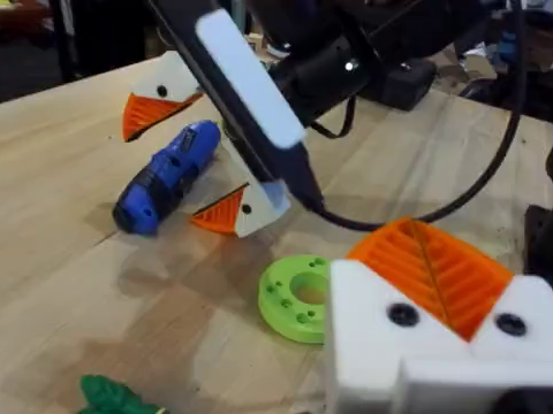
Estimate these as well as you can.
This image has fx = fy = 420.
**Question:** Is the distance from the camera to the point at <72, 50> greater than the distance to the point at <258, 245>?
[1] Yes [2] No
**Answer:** 1

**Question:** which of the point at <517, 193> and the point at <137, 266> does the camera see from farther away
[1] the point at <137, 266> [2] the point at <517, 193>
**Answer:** 2

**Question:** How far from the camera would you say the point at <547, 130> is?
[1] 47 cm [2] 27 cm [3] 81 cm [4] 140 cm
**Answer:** 3

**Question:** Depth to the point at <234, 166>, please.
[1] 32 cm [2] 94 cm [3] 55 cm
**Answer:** 3

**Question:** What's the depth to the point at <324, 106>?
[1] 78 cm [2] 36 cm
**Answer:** 2

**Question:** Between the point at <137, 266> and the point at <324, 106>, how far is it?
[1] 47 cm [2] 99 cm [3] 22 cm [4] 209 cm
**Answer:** 3

